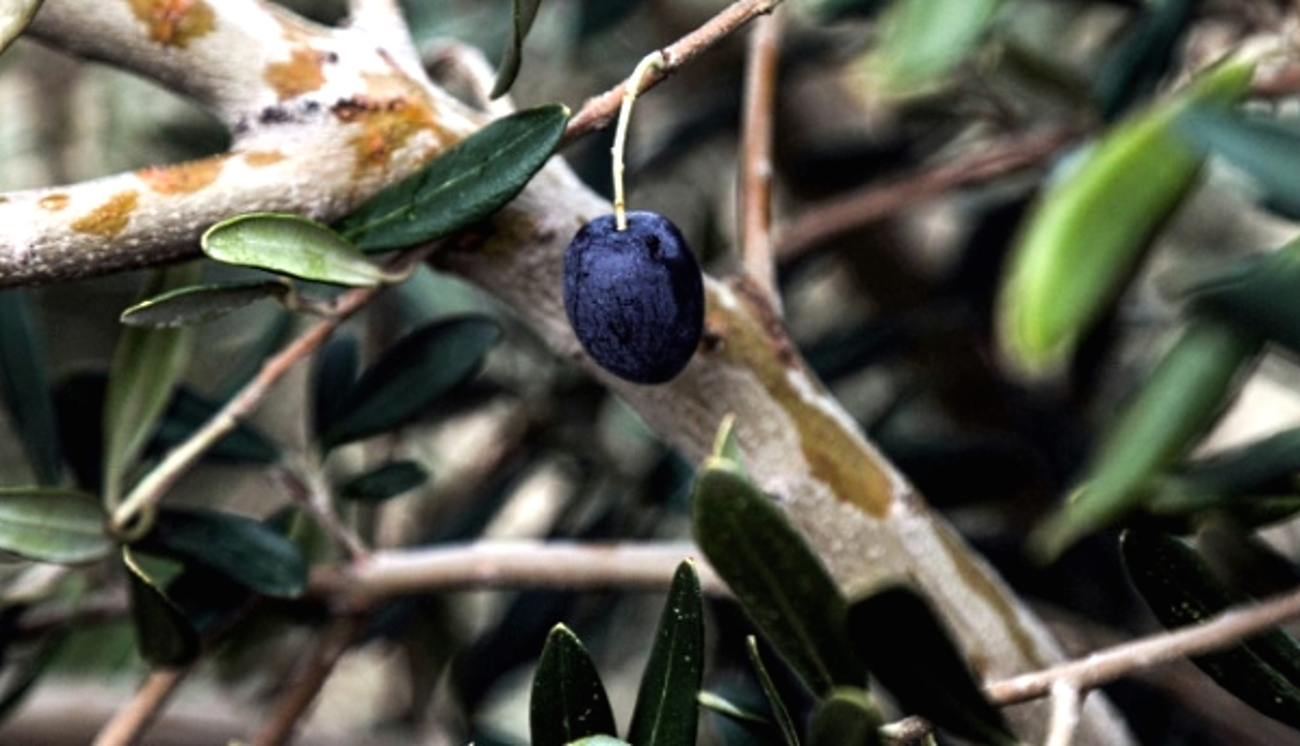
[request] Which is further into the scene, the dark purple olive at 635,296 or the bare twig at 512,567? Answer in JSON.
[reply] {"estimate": "bare twig"}
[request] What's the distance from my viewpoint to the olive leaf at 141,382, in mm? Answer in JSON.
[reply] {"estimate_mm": 308}
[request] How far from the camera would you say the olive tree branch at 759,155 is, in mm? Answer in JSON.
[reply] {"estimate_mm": 309}
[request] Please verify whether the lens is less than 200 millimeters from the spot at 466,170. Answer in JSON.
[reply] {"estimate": false}
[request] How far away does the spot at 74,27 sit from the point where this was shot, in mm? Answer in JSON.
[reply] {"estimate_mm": 260}
